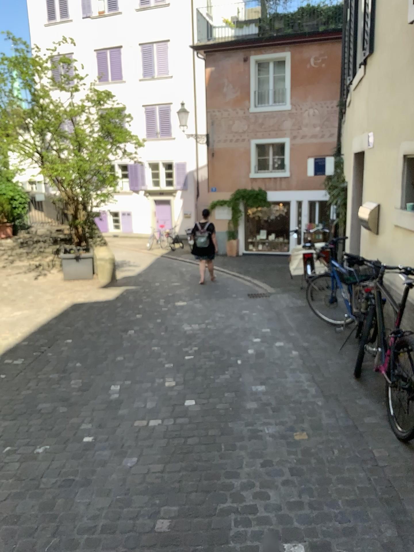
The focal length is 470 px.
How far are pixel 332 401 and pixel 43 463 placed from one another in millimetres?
2109

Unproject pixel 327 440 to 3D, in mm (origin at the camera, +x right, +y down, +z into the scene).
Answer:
(773, 1067, 2998)

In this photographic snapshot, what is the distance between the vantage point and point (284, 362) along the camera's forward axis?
4500 mm

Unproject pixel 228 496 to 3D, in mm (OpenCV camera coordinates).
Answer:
(110, 1178, 2473)

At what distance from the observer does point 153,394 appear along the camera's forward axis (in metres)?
3.88

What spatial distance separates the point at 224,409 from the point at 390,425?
3.85 ft

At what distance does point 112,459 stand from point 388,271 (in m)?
3.03

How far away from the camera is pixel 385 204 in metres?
4.64

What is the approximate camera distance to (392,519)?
7.38 ft

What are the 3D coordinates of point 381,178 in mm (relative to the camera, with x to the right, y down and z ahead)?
(1787, -981, 4781)

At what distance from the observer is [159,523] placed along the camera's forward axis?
2285 millimetres

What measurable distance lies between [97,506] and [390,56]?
4.46 metres

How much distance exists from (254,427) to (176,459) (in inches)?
24.8

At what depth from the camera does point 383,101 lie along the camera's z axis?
4.60 m

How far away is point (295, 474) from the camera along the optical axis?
2.63m

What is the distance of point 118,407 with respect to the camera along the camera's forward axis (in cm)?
366

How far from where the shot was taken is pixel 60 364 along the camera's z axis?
15.6ft
